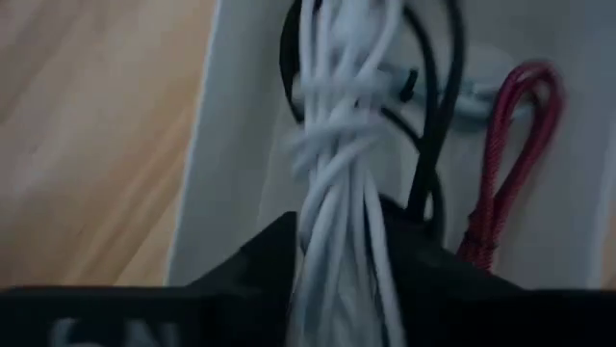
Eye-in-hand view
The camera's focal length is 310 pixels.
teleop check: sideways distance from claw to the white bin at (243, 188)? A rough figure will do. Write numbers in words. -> Left forty-five millimetres
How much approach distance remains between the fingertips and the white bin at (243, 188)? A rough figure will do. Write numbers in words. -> Fifty-four millimetres
